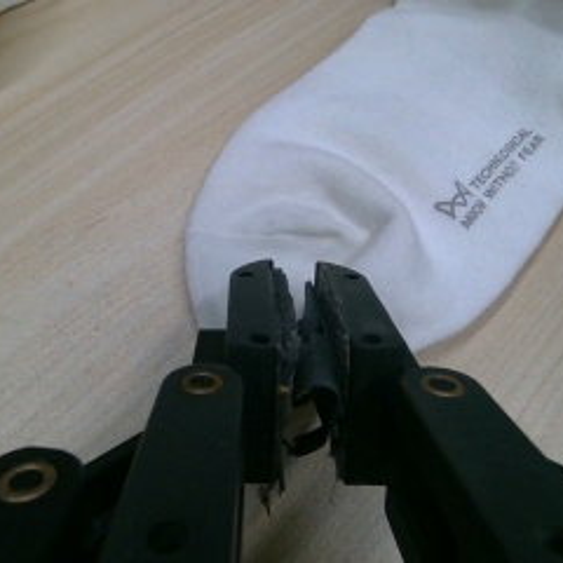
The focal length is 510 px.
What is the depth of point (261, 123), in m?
0.14
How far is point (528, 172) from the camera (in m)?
0.14
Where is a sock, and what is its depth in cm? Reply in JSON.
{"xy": [402, 172], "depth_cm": 13.5}
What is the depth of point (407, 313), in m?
0.10
